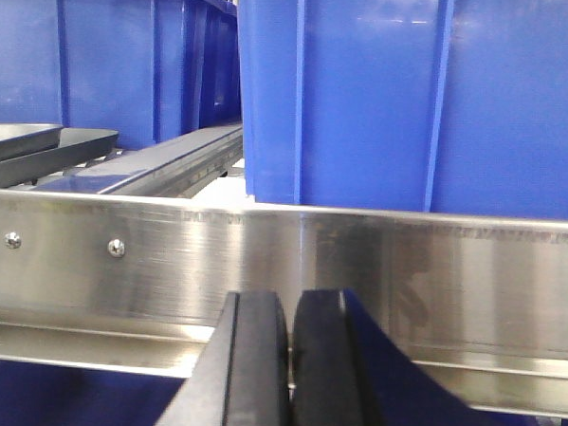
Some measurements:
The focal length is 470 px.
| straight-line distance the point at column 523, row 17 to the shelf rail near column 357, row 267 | 138 millimetres. |
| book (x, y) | Not in view. |
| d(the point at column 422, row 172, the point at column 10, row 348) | 233 millimetres. |
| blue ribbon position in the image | No blue ribbon visible. |
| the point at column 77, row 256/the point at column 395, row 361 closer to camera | The point at column 395, row 361. |
